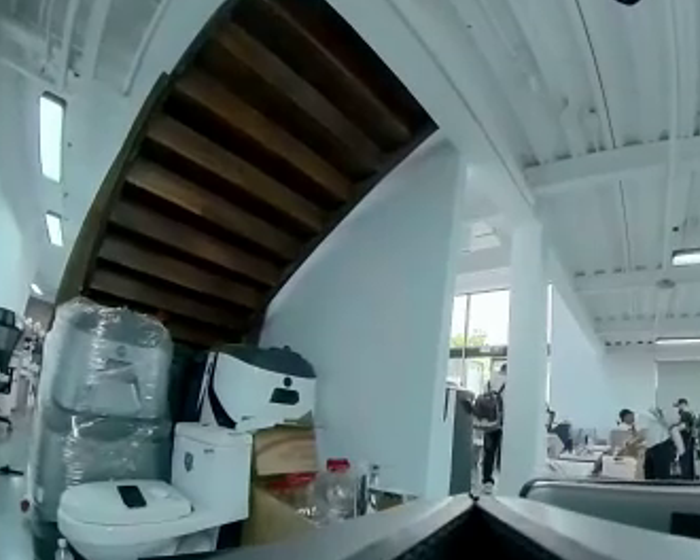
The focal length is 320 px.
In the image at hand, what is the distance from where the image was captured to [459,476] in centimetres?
172.8

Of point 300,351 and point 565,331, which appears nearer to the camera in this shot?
point 300,351

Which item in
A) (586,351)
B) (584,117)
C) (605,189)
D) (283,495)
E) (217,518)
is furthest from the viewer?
(586,351)

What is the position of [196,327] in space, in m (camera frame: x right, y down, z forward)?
(-1.260, 0.350, 2.681)

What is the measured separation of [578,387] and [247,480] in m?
4.160

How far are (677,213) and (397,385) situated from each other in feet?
8.785

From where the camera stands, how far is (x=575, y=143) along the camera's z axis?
1.720 m

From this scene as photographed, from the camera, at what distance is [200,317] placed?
8.458ft

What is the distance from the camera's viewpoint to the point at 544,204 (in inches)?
89.64

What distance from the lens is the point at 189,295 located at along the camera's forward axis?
2554mm

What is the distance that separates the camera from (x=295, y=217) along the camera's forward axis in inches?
85.90

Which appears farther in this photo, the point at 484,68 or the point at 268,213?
the point at 268,213

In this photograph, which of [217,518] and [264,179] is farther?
[264,179]

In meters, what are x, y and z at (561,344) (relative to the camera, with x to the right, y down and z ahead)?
(2.881, 0.855, 3.716)

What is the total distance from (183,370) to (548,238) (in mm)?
2885

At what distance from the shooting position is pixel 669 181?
1.366 meters

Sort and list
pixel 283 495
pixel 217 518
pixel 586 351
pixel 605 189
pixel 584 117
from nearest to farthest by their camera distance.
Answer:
pixel 217 518 < pixel 283 495 < pixel 584 117 < pixel 605 189 < pixel 586 351

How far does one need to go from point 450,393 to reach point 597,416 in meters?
3.077

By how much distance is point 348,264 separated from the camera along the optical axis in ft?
7.091

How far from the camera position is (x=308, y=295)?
2388mm

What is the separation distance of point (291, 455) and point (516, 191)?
206.4 centimetres

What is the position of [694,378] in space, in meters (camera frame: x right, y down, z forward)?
(4.768, 1.274, 2.636)

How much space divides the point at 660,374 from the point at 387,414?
457.7 centimetres
